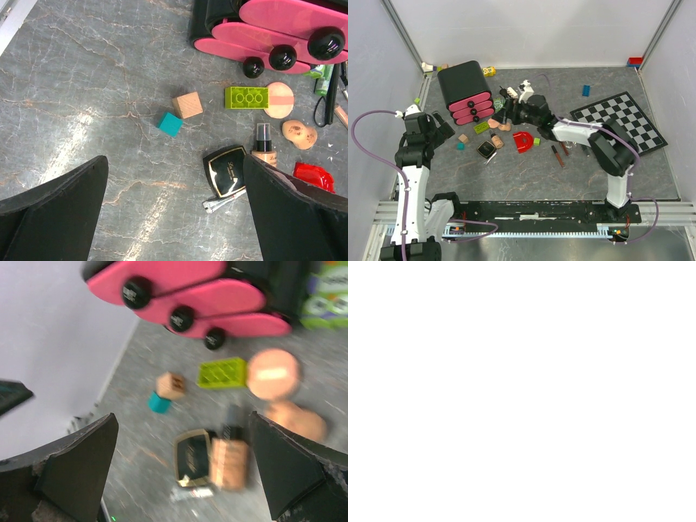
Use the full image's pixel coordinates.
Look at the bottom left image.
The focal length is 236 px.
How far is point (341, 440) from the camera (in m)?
0.21
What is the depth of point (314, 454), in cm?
8.2
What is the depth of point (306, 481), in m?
0.08
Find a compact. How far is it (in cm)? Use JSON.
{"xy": [193, 457], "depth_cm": 29.4}
